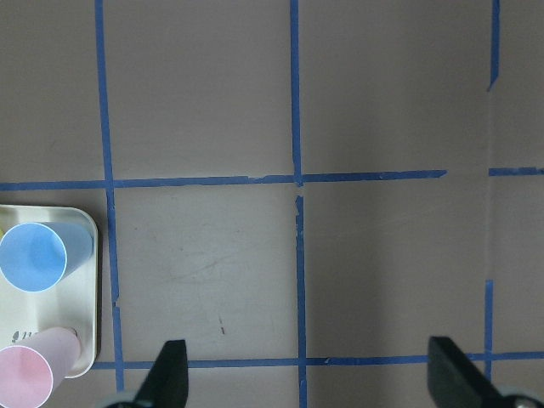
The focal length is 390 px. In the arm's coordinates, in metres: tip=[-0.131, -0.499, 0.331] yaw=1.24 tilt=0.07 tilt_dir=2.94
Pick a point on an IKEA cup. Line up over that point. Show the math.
IKEA cup: pixel (38, 256)
Going straight down, the gripper lands at: (289, 239)
Offset right in the image ≈ -0.304 m
Offset up in the image ≈ -0.013 m
Image right, in the arm's axes = (cos(yaw), sin(yaw)) = (cos(1.24), sin(1.24)) = (0.325, 0.946)
Image up, in the arm's axes = (-sin(yaw), cos(yaw)) = (-0.946, 0.325)
Move = offset right · image right + offset up · image up = -0.304 · (0.325, 0.946) + (-0.013) · (-0.946, 0.325) = (-0.087, -0.292) m
Goal = tip + move = (-0.131, -0.499) + (-0.087, -0.292) = (-0.218, -0.791) m
Distance to move = √((-0.087)² + (-0.292)²) = 0.305 m
Lined up before moving (within 0.02 m)? 0.305 ≥ 0.02, so no
